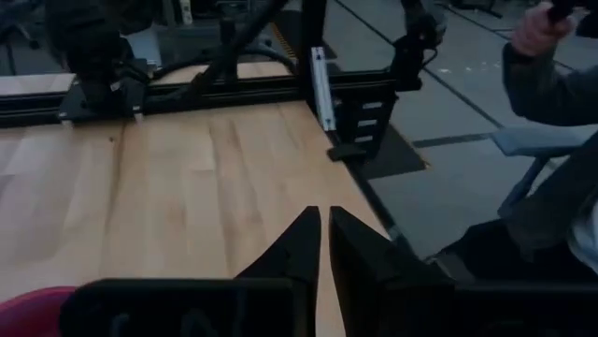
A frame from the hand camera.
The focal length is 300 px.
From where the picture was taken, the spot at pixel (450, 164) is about 193.4 cm away.
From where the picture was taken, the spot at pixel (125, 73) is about 52.1 cm away.
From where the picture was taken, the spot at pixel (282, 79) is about 65.7 cm away.
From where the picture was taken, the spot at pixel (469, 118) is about 239.2 cm away.
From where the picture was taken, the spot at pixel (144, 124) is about 52.5 cm away.
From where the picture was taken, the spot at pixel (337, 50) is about 283.1 cm away.
